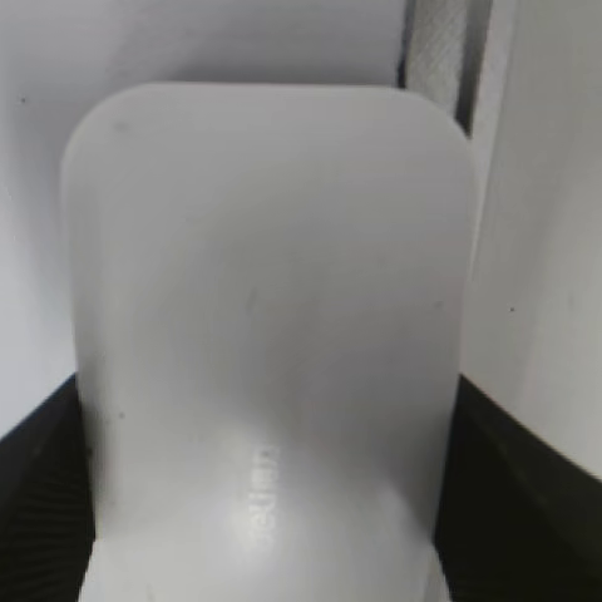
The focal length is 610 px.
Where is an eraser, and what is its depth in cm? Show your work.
Location: (266, 312)
Edges: (77, 343), (458, 343)
Apparent size = 458 - 77 = 381 px
Physical size: about 5.9 cm
Distance = focal length * physical size / apparent size = 610 * 5.9 / 381 = 9.4 cm
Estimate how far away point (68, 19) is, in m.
0.111
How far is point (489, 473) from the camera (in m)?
0.085
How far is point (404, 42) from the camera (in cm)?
11.2
